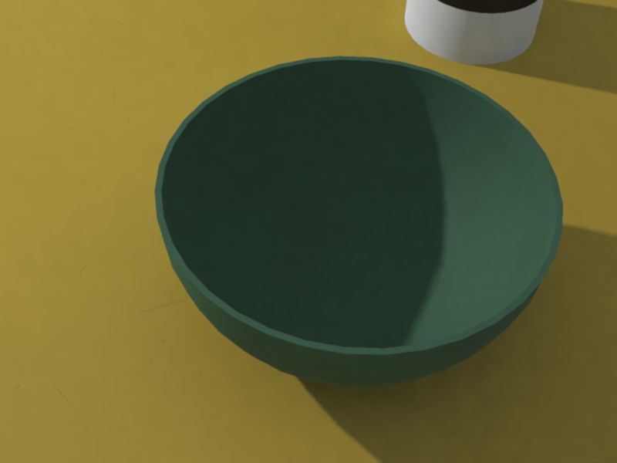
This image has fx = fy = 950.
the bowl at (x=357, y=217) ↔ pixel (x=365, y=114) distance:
5.6 centimeters
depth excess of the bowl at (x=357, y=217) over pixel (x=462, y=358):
11.5 centimeters
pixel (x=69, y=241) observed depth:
50.5 centimeters
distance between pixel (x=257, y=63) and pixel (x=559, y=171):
20.1 centimeters
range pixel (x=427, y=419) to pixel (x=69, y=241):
21.0 centimeters
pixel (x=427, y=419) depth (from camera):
44.2 centimeters
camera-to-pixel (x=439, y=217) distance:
50.2 centimeters
